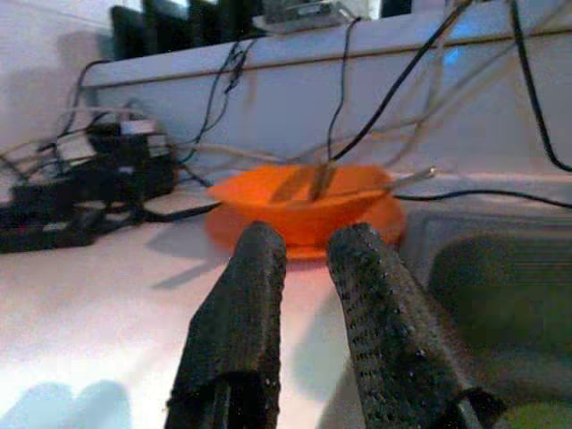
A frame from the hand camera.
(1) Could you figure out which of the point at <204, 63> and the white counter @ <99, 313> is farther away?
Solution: The point at <204, 63> is further.
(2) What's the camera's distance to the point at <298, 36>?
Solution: It's roughly 0.499m from the lens.
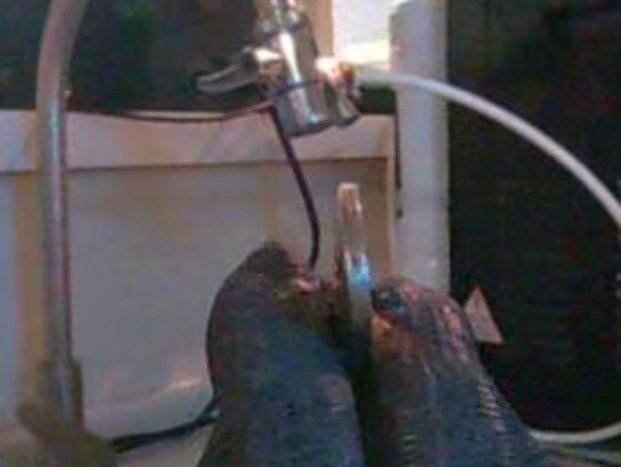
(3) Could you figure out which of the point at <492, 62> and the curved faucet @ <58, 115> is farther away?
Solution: The point at <492, 62> is further.
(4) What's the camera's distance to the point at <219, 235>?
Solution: It's roughly 0.708m from the lens.
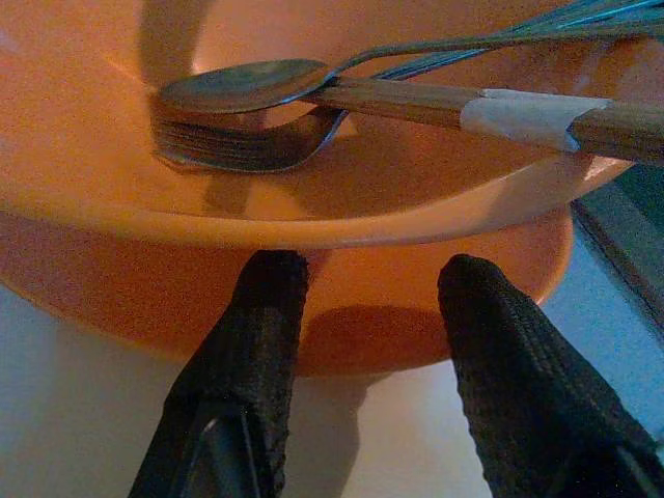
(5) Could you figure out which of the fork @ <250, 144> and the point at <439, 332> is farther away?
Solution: The fork @ <250, 144> is further.
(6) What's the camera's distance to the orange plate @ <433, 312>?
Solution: It's roughly 0.107m from the lens.
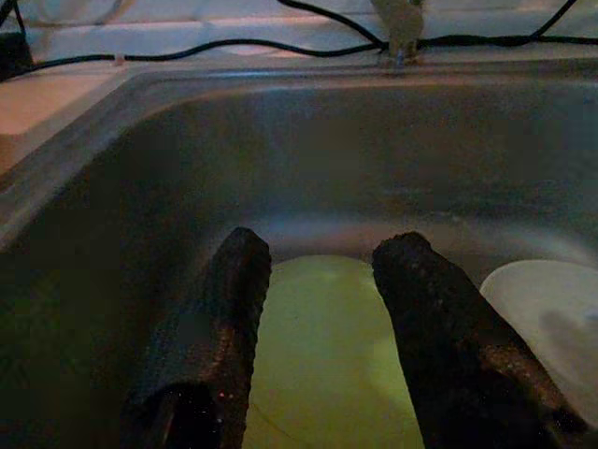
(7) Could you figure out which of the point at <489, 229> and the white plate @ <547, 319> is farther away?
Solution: The point at <489, 229> is further.
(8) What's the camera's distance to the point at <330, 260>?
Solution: It's roughly 0.374m from the lens.
